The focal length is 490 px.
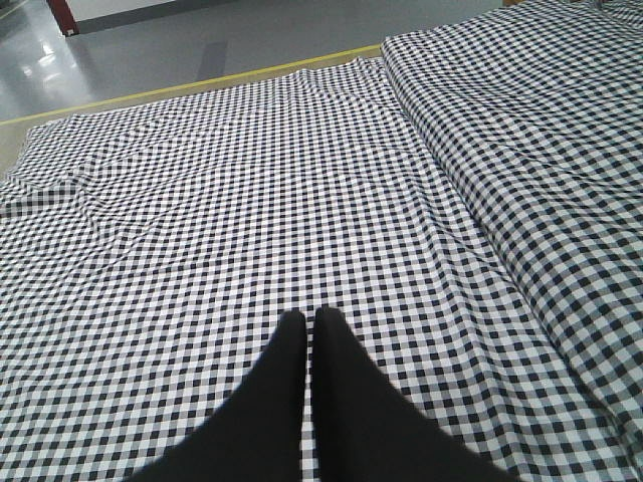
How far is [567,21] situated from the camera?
1090 millimetres

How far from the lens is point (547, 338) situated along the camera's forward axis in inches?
22.98

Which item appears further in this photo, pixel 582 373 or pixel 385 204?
pixel 385 204

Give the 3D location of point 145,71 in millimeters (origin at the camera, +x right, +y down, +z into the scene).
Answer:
(-1137, -1021, 3452)

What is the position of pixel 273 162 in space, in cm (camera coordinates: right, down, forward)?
(-7.6, -12.1, 104.7)

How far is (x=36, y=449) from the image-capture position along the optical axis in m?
0.604

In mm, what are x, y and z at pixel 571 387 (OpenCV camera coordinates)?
(276, 177, 531)

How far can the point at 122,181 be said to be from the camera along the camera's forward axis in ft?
3.648

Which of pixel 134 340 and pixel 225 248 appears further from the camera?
pixel 225 248

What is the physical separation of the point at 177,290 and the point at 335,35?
111.07 inches

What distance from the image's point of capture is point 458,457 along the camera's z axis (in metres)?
0.064

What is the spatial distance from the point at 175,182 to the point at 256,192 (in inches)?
8.13

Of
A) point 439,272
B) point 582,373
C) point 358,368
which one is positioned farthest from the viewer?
point 439,272

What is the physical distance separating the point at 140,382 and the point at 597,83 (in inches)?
34.31

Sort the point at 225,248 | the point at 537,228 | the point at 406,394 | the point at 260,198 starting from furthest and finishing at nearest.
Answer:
the point at 260,198 → the point at 225,248 → the point at 537,228 → the point at 406,394

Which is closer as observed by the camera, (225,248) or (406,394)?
(406,394)

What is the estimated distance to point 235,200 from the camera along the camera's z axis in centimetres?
96.1

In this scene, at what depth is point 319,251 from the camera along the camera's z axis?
2.592 ft

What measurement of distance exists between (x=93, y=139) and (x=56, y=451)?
920mm

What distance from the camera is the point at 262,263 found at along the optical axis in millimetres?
795

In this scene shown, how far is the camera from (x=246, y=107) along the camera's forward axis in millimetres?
1308

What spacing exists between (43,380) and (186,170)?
53.1 centimetres

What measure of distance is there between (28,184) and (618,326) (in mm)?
1175
